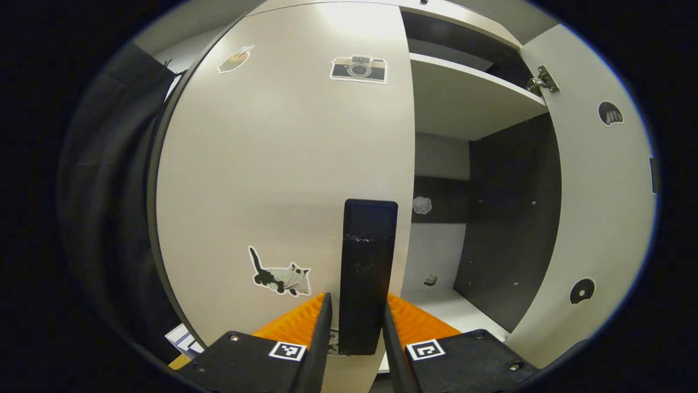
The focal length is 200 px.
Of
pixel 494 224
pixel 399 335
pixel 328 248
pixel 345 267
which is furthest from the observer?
pixel 494 224

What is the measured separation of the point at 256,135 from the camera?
0.144 meters

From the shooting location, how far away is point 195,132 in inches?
5.68

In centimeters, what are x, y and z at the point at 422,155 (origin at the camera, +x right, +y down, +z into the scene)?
(17.5, -11.0, 44.2)

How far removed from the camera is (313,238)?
13.7cm

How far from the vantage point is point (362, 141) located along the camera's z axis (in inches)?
5.68

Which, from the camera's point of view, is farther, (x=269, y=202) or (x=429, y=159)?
(x=429, y=159)

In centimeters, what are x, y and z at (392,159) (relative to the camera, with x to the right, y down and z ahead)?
(3.2, -3.1, 14.2)

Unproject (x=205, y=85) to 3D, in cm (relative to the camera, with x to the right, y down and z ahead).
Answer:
(-16.2, -14.0, 14.5)

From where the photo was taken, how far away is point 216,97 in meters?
0.145

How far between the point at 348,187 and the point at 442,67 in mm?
202

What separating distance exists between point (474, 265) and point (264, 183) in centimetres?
47.5

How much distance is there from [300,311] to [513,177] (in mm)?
401

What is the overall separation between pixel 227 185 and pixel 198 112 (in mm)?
104

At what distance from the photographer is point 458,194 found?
44.4 cm

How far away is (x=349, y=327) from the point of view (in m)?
0.111

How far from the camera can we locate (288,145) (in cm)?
14.4

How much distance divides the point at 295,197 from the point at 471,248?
17.72 inches

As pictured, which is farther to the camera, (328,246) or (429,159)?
(429,159)

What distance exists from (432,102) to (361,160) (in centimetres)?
23.2

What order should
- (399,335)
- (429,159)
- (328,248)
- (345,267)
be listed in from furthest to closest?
(429,159), (328,248), (345,267), (399,335)

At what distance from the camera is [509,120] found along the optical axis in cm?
25.6

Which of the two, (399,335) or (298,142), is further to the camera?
(298,142)
